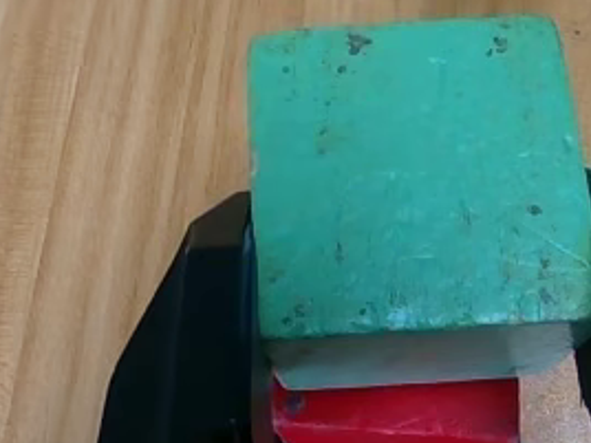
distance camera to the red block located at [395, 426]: 13.8 cm
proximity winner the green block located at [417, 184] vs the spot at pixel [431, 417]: the green block located at [417, 184]
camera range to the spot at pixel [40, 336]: 19.5 cm
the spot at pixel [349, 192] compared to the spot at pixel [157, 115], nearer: the spot at pixel [349, 192]
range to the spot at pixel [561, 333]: 10.1 cm
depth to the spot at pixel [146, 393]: 8.7 cm
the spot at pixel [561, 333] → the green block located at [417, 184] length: 2.4 cm
